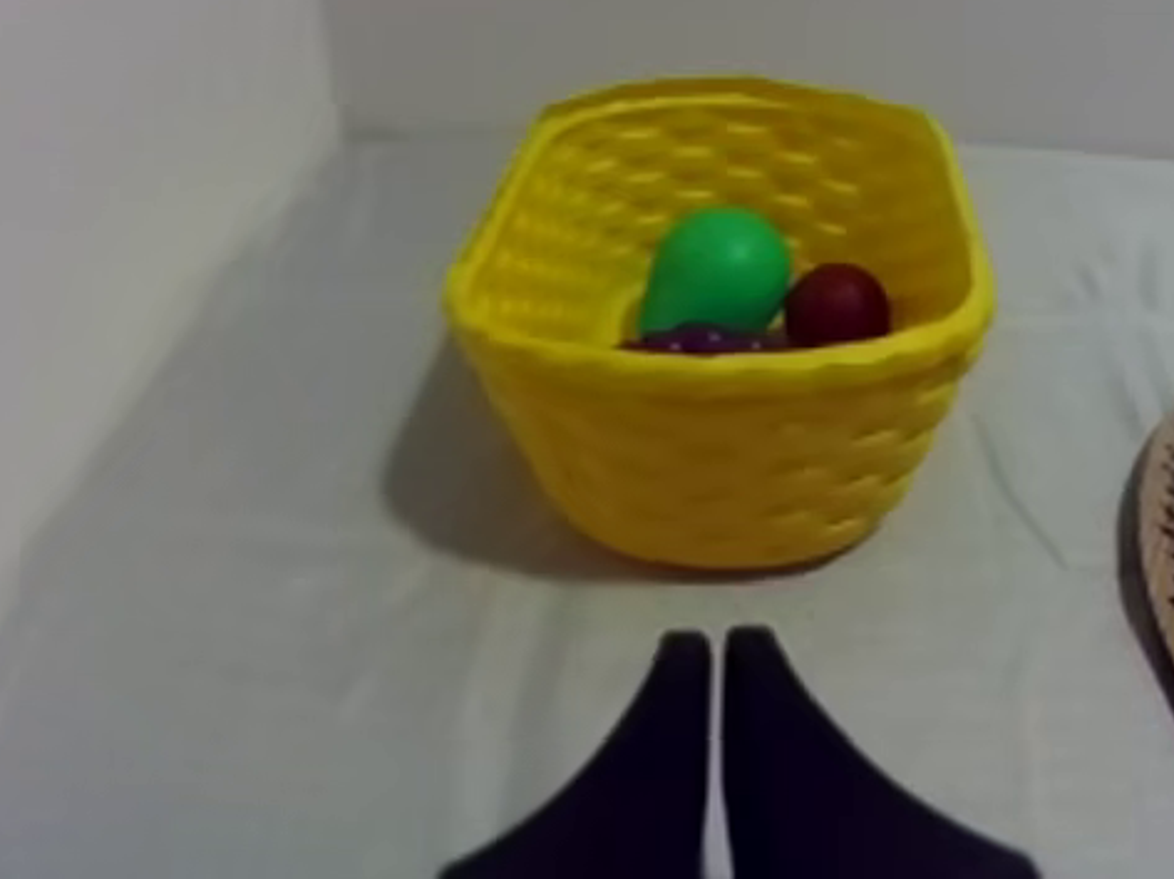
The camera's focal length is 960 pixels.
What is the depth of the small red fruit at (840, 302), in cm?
41.7
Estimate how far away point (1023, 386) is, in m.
0.427
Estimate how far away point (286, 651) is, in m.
0.323
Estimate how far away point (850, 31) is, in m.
0.607
